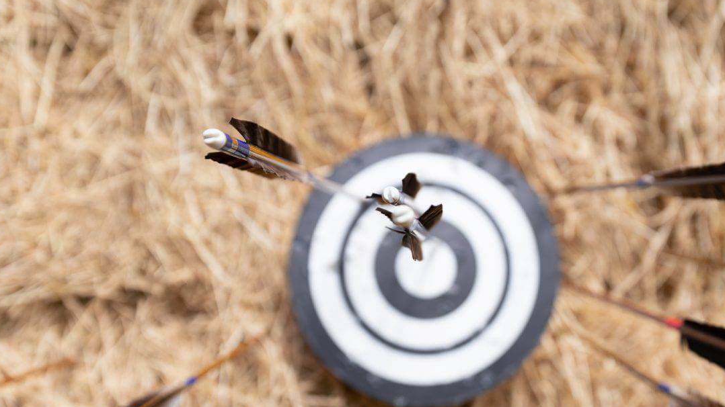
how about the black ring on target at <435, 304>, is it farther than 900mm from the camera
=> no
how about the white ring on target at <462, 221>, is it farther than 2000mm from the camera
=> no
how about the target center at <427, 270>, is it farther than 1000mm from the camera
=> no
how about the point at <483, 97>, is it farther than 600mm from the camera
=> yes
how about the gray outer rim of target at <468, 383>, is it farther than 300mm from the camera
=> yes
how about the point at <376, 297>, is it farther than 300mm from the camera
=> yes
